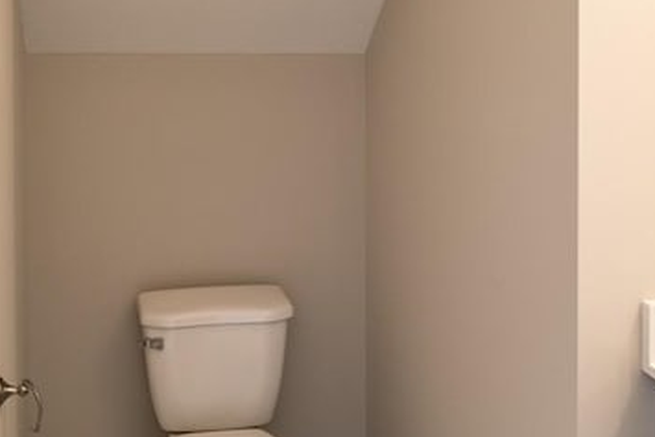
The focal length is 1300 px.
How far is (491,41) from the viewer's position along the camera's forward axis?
7.94 ft

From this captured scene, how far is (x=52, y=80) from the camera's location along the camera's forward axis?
348 centimetres

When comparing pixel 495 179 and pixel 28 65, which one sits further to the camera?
pixel 28 65

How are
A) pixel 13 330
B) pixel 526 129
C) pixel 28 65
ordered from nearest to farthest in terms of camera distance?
1. pixel 526 129
2. pixel 13 330
3. pixel 28 65

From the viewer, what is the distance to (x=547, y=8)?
2.12 meters

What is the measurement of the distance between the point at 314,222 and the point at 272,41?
0.51 metres

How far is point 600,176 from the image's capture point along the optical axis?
2.00 metres

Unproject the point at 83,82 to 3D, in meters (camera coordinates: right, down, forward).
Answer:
(-0.63, -0.36, 3.49)

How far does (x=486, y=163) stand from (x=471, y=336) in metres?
0.36

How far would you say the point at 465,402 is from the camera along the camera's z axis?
103 inches

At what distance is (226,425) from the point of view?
133 inches

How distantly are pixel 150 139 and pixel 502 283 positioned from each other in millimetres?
1453

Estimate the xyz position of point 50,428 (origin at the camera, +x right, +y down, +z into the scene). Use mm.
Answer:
(-750, 572, 3582)

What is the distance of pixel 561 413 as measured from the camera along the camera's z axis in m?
2.07

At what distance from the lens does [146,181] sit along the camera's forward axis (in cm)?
354

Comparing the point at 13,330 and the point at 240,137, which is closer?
the point at 13,330

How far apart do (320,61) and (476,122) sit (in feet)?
3.70

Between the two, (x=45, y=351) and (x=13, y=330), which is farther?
(x=45, y=351)

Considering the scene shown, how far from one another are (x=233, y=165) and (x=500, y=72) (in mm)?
1348

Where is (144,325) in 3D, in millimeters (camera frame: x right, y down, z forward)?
(-454, 268, 3285)

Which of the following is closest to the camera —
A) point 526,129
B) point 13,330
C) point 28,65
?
point 526,129

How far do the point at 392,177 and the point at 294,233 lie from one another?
1.47ft

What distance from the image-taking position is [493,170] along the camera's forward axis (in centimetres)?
241
